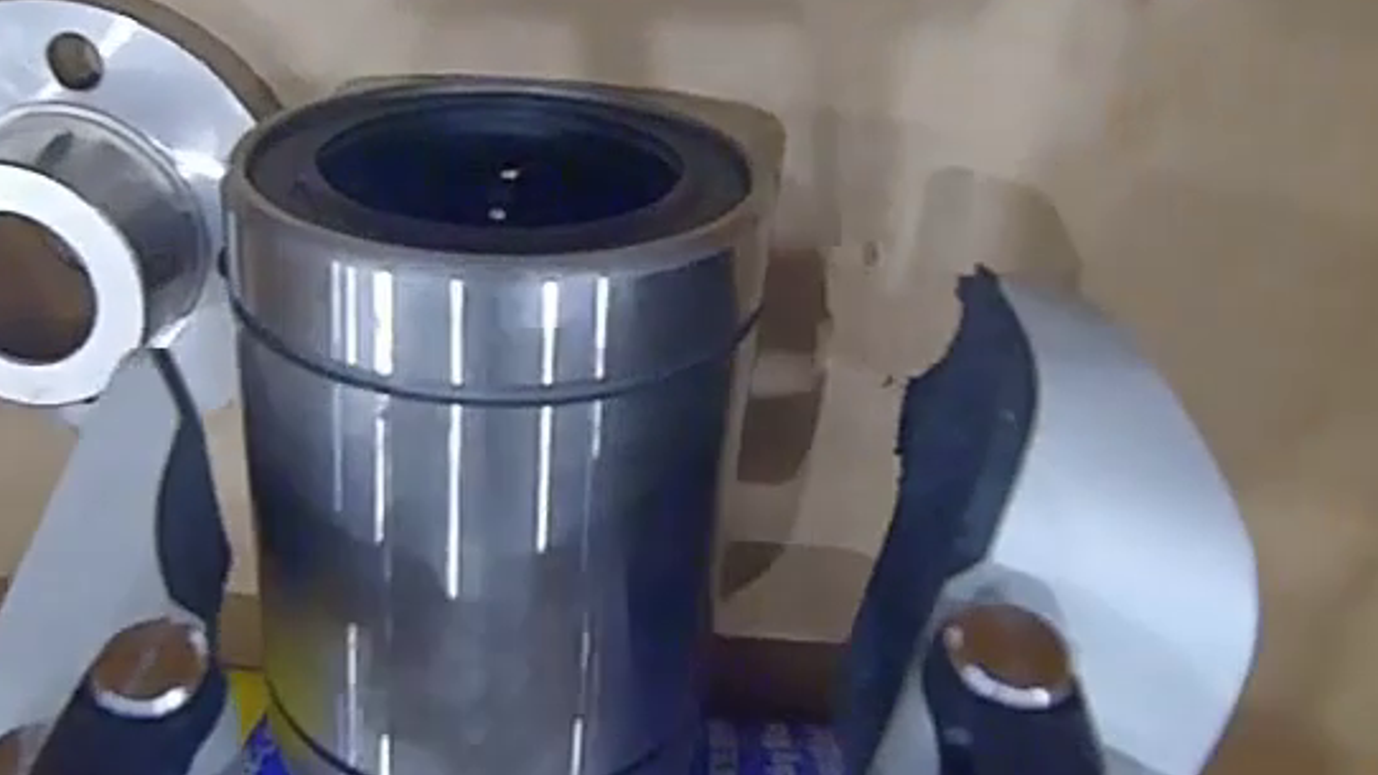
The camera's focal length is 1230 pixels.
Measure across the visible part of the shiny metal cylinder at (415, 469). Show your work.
True size: about 4.3 cm
Opposite edges: (247, 459), (719, 489)
Size in the image = sqrt((719 - 247)^2 + (489 - 459)^2) = 473 px
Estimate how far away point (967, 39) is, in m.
0.125
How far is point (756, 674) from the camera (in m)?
0.167
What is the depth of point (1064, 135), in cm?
12.8
